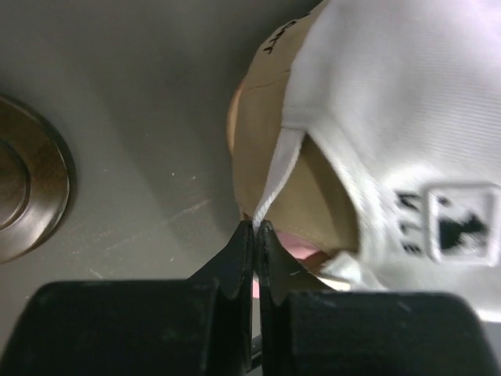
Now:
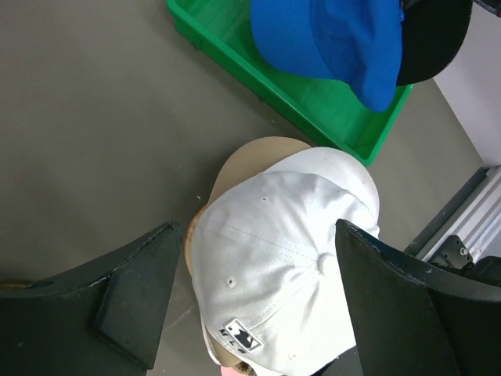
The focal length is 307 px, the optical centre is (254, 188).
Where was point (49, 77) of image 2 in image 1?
out of view
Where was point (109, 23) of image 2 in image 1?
out of view
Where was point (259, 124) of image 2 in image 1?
out of view
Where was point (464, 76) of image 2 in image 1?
out of view
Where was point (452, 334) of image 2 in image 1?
on the gripper
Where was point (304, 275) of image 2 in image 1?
out of view
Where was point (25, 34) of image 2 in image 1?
out of view
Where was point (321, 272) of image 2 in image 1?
out of view
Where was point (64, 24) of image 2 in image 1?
out of view
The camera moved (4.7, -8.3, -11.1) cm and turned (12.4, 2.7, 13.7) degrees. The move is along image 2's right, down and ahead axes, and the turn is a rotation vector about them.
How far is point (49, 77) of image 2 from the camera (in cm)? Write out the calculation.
Same point in image 1: out of view, so can't triangulate
Estimated depth: about 39.5 cm
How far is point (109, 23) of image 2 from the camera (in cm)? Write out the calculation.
Same point in image 1: out of view, so can't triangulate
Estimated depth: about 42.3 cm
